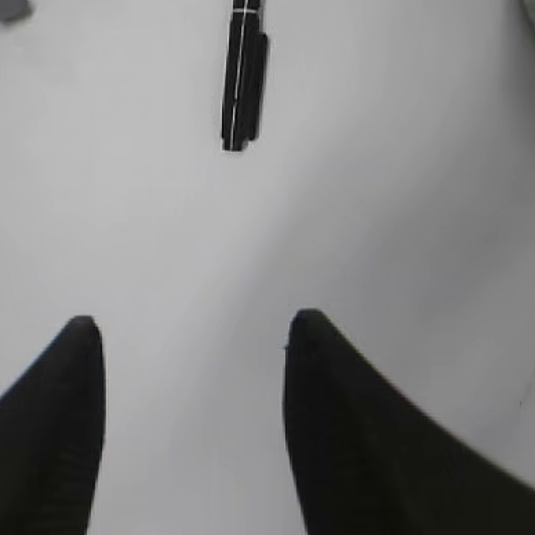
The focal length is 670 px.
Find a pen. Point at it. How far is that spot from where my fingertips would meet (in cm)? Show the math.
Where the fingertips would meet: at (196, 363), depth: about 12.1 cm
Pen: at (244, 47), depth: about 23.7 cm
Forward = object depth - fingertip depth = 23.7 - 12.1 = 11.6 cm
Right of the fingertips: about 1.6 cm
Down from the fingertips: about -8.6 cm
Total distance = sqrt(forward^2 + right^2 + down^2) = sqrt(11.6^2 + 1.6^2 + (-8.6)^2) = 14.5 cm
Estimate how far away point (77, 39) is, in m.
0.248
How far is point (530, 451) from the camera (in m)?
0.258
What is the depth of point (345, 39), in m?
0.238
